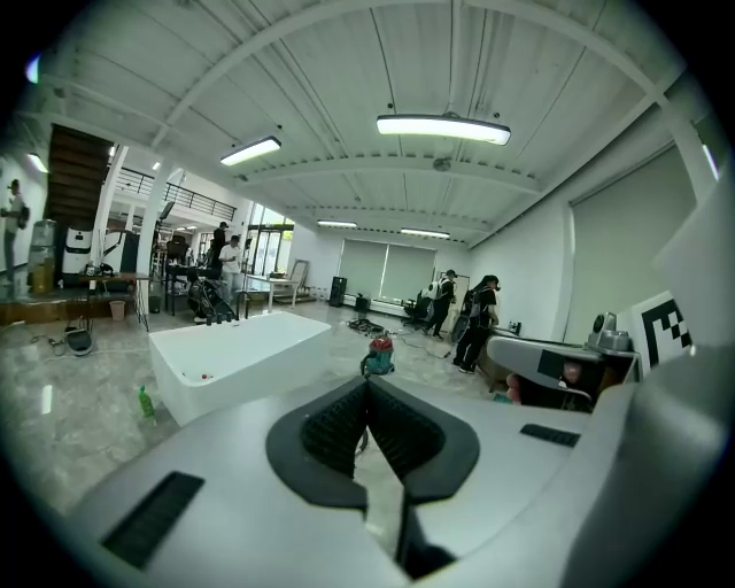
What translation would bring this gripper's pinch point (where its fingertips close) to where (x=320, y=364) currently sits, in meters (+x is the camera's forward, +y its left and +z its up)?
(1.688, 0.502, -0.771)

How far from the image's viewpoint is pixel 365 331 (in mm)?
3761

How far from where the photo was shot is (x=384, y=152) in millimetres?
2074

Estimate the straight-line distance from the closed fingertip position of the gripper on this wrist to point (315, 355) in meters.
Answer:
1.733

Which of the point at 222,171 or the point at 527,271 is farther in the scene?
the point at 222,171

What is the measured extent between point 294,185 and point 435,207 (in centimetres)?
315.1

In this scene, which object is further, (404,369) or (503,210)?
(503,210)

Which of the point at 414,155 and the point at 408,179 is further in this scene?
the point at 408,179

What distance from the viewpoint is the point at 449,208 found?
3408mm

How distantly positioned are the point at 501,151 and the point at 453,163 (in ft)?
2.147

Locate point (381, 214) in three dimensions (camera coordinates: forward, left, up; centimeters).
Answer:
(420.7, -40.0, 191.8)

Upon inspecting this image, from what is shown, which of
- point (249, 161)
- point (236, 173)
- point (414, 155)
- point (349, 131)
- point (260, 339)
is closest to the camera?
point (260, 339)

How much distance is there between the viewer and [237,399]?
0.786 meters

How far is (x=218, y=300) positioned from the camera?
97.98 inches

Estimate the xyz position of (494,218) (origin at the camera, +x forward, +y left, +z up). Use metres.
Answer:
(3.247, -2.881, 1.597)

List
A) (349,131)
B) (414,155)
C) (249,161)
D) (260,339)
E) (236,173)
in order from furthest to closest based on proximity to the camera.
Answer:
1. (236,173)
2. (249,161)
3. (414,155)
4. (349,131)
5. (260,339)

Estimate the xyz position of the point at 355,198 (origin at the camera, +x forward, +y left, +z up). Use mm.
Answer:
(3758, 245, 2121)

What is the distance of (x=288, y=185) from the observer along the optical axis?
3.367 meters

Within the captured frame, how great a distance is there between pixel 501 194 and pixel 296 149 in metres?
3.421

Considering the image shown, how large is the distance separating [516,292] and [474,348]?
4.098 feet

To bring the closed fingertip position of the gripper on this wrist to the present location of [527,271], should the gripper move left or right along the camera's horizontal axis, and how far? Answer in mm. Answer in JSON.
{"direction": "right", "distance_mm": 2613}

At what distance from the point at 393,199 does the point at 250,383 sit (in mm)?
3883

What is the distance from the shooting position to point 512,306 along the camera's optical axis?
99.79 inches

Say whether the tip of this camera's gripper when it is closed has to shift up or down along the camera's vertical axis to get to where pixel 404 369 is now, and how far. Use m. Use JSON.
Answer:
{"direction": "down", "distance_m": 1.110}

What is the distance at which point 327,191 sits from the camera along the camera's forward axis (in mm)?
3566

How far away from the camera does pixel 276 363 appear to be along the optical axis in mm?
1106

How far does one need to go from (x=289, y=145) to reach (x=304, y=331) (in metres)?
2.661
